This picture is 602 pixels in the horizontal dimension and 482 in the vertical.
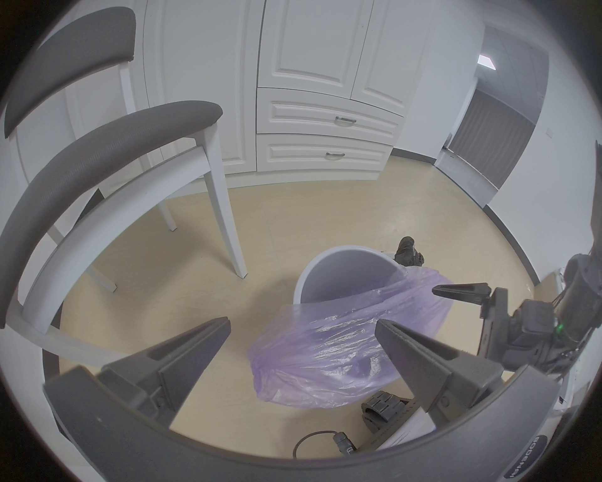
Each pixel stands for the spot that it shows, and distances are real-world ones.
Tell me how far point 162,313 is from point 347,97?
104.7 cm

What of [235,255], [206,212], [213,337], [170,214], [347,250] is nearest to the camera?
[213,337]

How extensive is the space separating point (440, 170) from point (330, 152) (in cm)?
216.7

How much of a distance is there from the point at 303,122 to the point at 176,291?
0.784 meters

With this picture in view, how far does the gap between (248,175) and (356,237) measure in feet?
1.886

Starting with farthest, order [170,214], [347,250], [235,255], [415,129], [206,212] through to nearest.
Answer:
[415,129], [206,212], [170,214], [235,255], [347,250]

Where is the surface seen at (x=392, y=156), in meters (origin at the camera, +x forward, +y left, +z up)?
(1.517, -1.007, 0.938)

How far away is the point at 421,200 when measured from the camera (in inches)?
38.51

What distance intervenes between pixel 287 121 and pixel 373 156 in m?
0.553

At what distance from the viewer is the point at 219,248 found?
533 millimetres

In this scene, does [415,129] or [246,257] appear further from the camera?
[415,129]

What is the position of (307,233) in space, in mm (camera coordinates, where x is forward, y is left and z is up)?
(630, -25, 33)

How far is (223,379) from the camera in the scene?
11.61 inches

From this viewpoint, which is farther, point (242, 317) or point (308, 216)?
point (308, 216)

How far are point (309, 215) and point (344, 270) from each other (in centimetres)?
40.9

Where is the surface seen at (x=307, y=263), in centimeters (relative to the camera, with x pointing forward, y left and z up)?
(54.3, -2.3, -7.2)

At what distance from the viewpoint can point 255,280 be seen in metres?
0.478

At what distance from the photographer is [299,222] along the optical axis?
660 millimetres

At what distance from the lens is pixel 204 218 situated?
24.01 inches

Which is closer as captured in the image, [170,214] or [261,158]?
[170,214]

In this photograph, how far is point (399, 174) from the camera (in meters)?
1.209

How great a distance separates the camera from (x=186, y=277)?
1.458ft

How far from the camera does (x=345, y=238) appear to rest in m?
0.636
